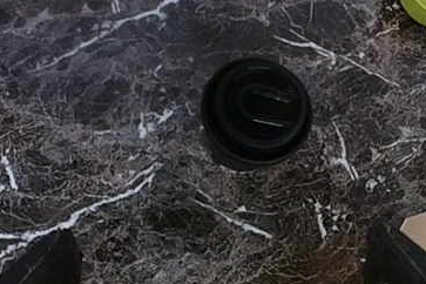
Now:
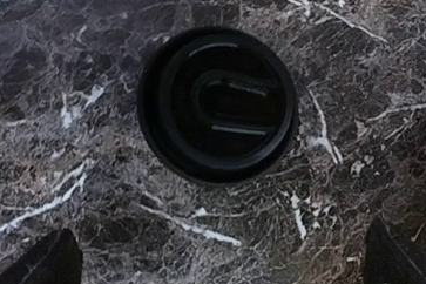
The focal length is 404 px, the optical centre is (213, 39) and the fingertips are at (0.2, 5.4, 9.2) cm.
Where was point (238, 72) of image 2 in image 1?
[270, 85]
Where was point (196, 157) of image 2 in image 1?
[238, 139]
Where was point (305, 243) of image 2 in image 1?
[325, 242]
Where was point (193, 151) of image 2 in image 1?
[237, 133]
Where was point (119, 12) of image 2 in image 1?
[186, 56]
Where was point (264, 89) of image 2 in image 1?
[288, 99]
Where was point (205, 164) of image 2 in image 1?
[245, 144]
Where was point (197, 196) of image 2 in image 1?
[240, 196]
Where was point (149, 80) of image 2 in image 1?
[209, 92]
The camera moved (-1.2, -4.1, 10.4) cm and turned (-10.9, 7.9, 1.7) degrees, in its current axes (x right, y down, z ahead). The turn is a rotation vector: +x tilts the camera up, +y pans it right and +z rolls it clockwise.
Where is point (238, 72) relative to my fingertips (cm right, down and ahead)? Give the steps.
Match in image 1: (270, 85)
Lens distortion: small
Corrected for the turn = (270, 85) rotated by (10.9, -7.9, -1.7) degrees = (214, 7)
Disparity in y = 7 − 72 = -65 px
Pixels from centre = 7 − 39 = -32 px
Depth = (focal length × move down − pixels from centre × move ahead) / disparity = (404 × (-4.1) − (-32) × 10.4) / (-65) = (-1656.4 − (-332.8)) / (-65) = -1323.6 / (-65) = 20.4 cm
Right of the camera = (x − centre x) × depth / focal length = (238 − 213) × 20.4 / 404 = 1.3 cm
Down from the camera = (y − centre y) × depth / focal length = (72 − 39) × 20.4 / 404 = 1.7 cm
Offset = (right, down, depth) − fingertips = (1.3, 1.7, 20.4) − (0.2, 5.4, 9.2) = (1.1, -3.7, 11.2) cm
Between the fingers? no
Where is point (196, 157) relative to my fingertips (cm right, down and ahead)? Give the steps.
Match in image 1: (238, 139)
Lens distortion: small
Corrected for the turn = (238, 139) rotated by (10.9, -7.9, -1.7) degrees = (184, 60)
Disparity in y = 60 − 157 = -97 px
Pixels from centre = 60 − 39 = 21 px
Depth = (focal length × move down − pixels from centre × move ahead) / disparity = (404 × (-4.1) − 21 × 10.4) / (-97) = (-1656.4 − 218.4) / (-97) = -1874.8 / (-97) = 19.3 cm
Right of the camera ≈ -0.8 cm
Down from the camera ≈ 5.9 cm
Offset = (right, down, depth) − fingertips = (-0.8, 5.9, 19.3) − (0.2, 5.4, 9.2) = (-1.0, 0.5, 10.1) cm
Between the fingers? no
